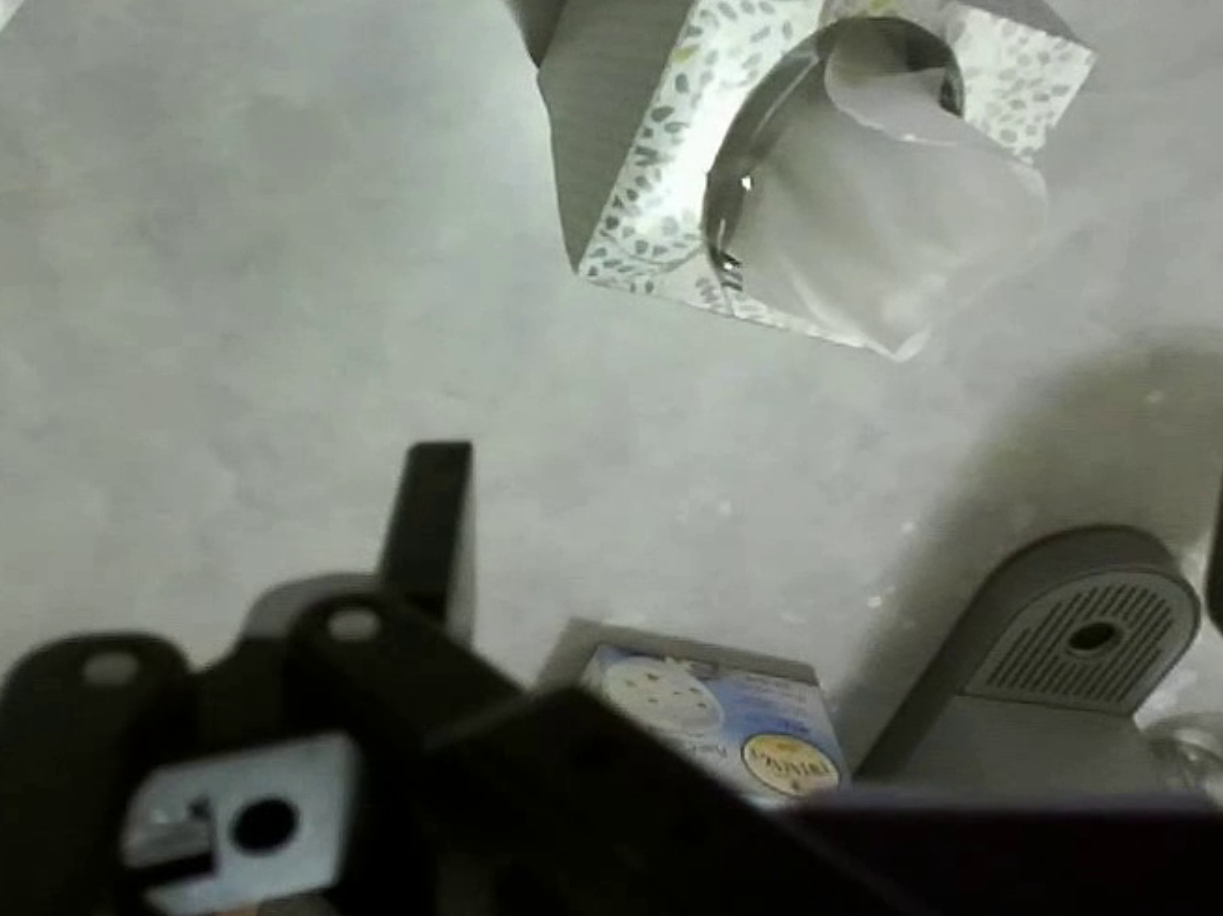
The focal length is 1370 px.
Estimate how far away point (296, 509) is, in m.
0.63
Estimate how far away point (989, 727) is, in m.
0.69
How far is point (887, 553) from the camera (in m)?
0.68
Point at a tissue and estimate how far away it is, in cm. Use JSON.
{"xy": [892, 220], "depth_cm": 35.8}
